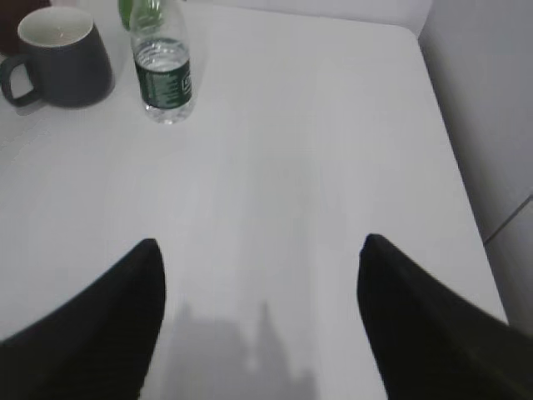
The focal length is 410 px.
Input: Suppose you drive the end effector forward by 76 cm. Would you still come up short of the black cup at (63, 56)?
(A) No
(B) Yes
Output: A
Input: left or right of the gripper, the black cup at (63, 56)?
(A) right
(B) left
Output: B
